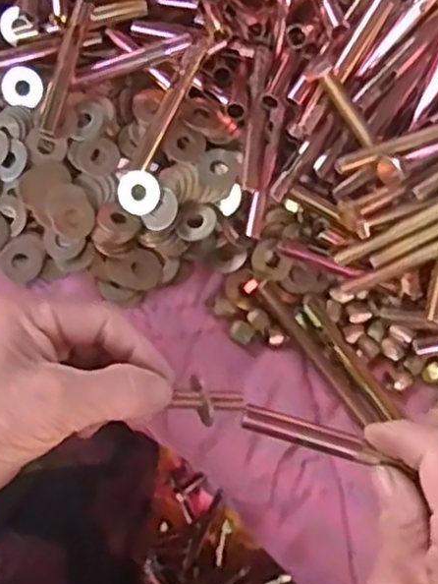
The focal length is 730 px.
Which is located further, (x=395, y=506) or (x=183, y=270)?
(x=183, y=270)

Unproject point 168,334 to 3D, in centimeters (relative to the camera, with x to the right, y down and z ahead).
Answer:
(-2.9, 2.4, 41.4)

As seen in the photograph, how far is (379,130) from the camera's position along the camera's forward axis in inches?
16.25

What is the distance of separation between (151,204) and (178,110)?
0.199ft

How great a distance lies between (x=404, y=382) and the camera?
421 millimetres

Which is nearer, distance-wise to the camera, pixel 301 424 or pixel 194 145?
pixel 301 424

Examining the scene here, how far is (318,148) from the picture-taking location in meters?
0.417

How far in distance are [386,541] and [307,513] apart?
0.278 feet

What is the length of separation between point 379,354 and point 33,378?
8.35 inches

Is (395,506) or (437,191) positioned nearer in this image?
(395,506)

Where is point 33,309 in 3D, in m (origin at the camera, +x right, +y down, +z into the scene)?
(-0.080, 0.007, 0.312)

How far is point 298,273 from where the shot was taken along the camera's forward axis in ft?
1.444

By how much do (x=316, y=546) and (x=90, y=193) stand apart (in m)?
0.230

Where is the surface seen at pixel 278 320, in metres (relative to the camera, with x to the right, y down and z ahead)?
(0.034, 0.016, 0.424)

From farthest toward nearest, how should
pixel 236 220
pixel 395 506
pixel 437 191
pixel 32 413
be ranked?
pixel 236 220
pixel 437 191
pixel 395 506
pixel 32 413

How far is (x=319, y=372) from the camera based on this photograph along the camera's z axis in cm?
42.4

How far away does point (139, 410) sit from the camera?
0.313 meters

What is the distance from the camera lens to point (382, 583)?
30.2 centimetres

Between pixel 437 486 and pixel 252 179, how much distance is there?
0.197 m

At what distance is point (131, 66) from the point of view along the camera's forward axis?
0.422 m

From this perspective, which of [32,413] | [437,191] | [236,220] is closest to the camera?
[32,413]

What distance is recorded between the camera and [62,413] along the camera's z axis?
0.294m

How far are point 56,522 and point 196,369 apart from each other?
11.5 cm
